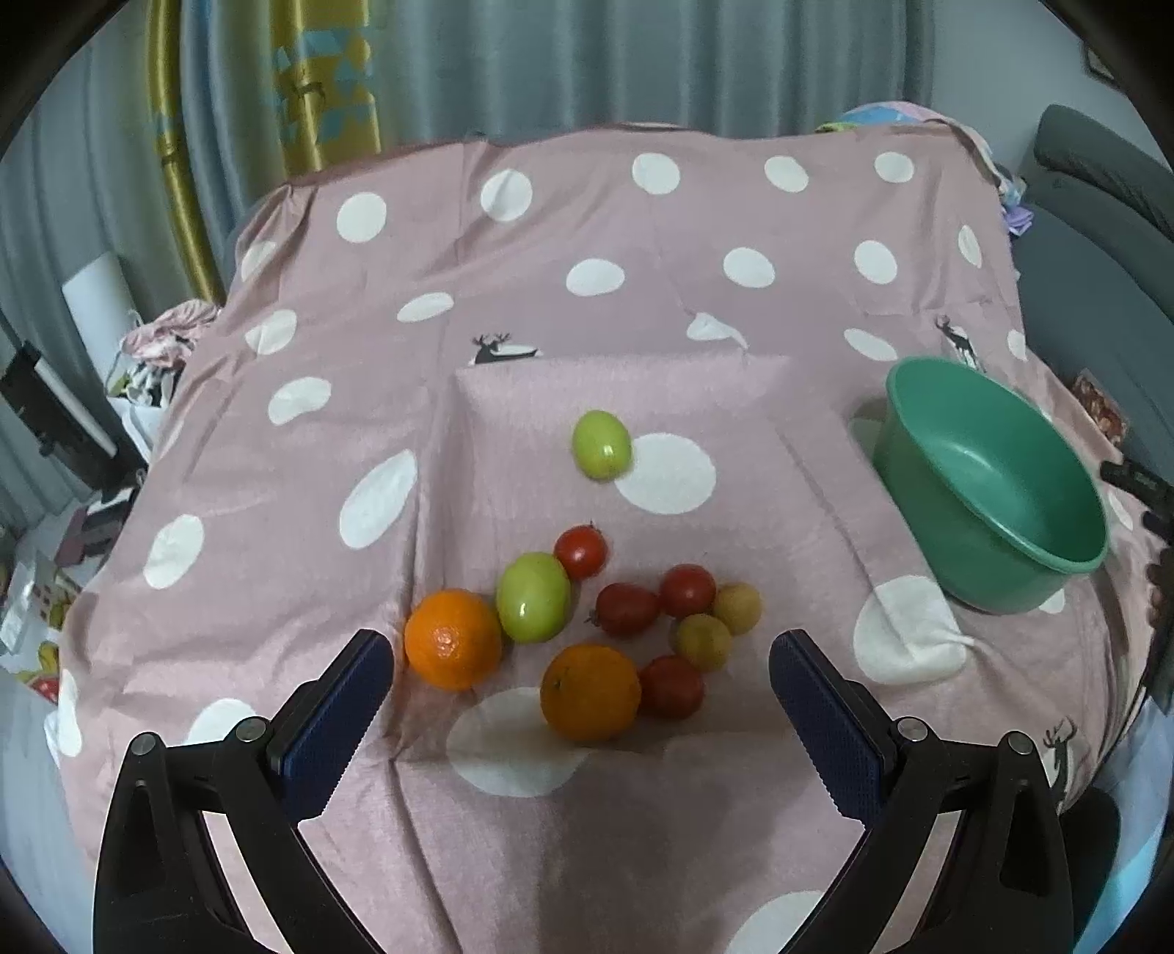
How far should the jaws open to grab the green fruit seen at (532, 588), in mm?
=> 35mm.
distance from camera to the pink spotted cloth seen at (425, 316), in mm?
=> 459mm.
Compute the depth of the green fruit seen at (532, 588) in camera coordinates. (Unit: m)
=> 0.21m.
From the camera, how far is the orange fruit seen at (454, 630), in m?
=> 0.18m.
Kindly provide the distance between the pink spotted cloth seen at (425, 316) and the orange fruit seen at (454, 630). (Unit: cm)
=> 40cm.
